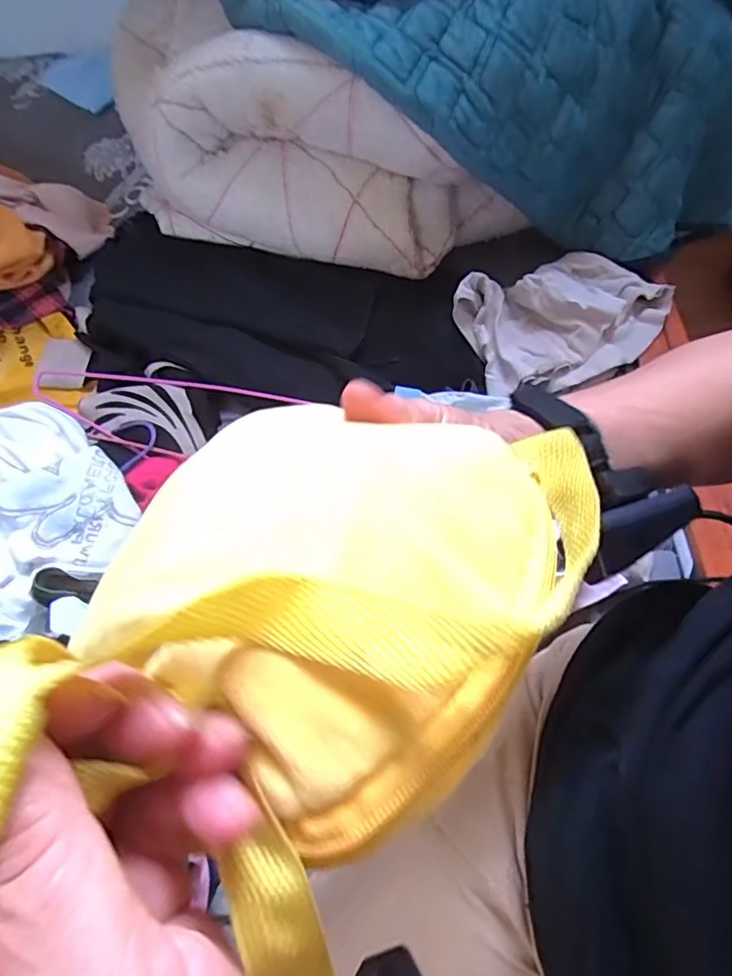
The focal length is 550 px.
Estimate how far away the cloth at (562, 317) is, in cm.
68.7
